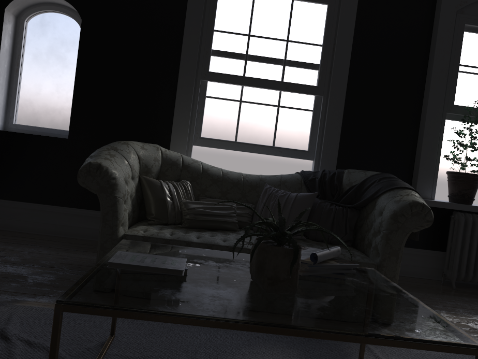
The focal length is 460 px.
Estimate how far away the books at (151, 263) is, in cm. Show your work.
Edges: (109, 259), (186, 267)
Real size ~ 32.7 cm
Size in pixels = sqrt((186 - 109)**2 + (267 - 259)**2) = 77 px
Distance = focal length * real size / size in pixels = 460 * 32.7 / 77 = 195.4 cm
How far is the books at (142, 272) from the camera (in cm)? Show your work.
Edges: (122, 273), (187, 271)
Real size ~ 28.8 cm
Size in pixels = sqrt((187 - 122)**2 + (273 - 271)**2) = 65 px
Distance = focal length * real size / size in pixels = 460 * 28.8 / 65 = 203.8 cm
